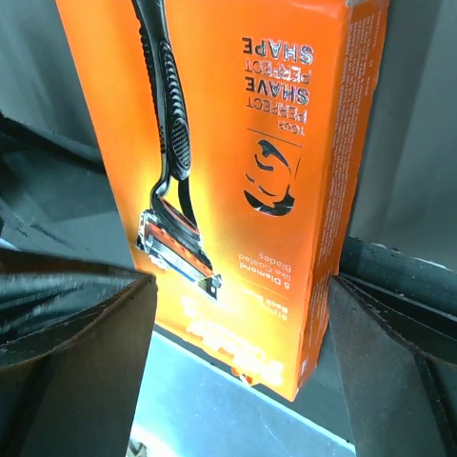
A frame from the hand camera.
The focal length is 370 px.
The distance separating the box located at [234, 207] from the fingertips is 35 mm.
